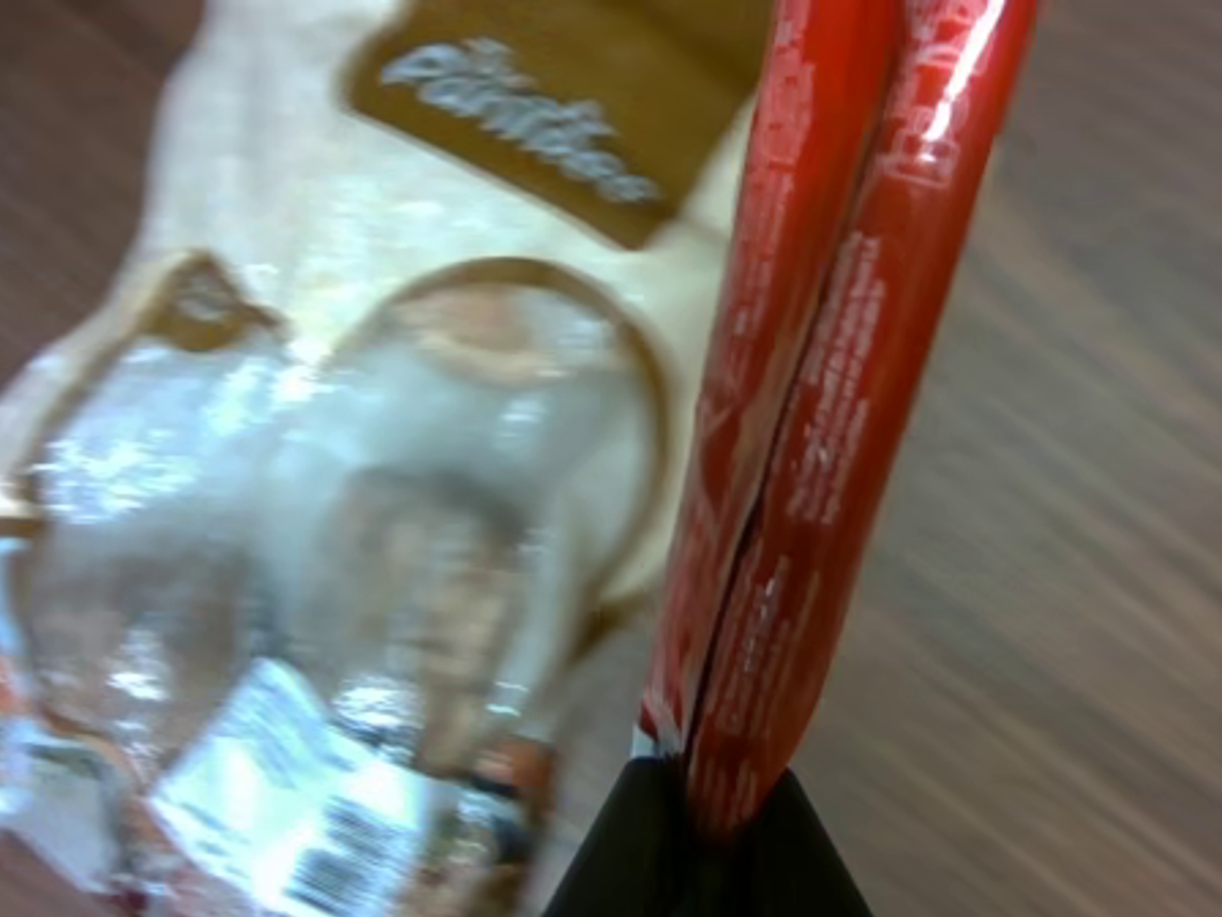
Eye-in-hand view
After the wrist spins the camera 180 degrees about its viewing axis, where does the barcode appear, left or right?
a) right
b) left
a)
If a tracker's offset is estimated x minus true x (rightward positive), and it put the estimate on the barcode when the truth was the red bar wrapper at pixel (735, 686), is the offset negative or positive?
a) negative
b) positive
a)
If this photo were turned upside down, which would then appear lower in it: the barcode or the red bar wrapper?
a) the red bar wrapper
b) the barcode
a)
